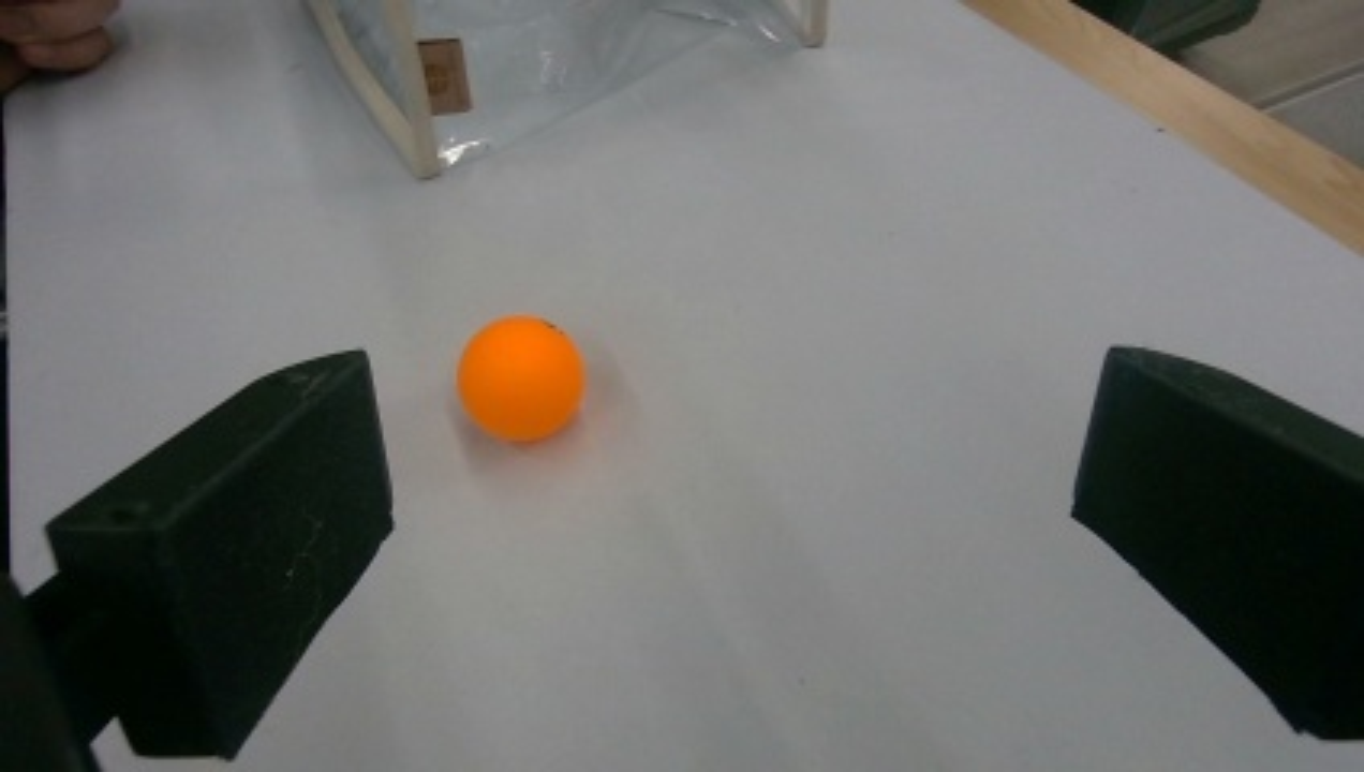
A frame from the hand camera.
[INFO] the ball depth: 8.2 in.
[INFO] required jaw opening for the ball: 1.5 in.
